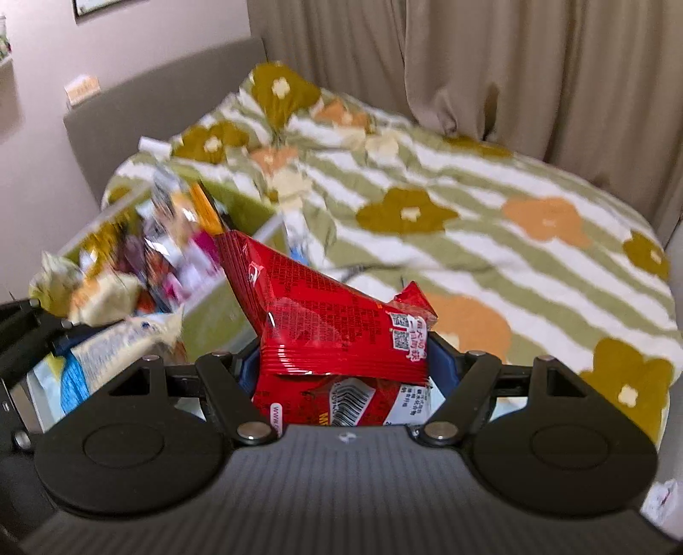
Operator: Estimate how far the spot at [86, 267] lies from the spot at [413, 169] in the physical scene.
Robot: around 915 mm
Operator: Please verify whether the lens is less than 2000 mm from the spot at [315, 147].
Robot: yep
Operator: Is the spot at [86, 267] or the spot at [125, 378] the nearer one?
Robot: the spot at [125, 378]
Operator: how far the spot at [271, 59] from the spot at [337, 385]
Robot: around 1811 mm
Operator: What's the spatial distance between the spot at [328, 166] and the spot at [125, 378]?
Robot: around 985 mm
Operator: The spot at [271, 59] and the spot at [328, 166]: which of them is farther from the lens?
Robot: the spot at [271, 59]
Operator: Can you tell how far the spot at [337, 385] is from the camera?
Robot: around 102 mm
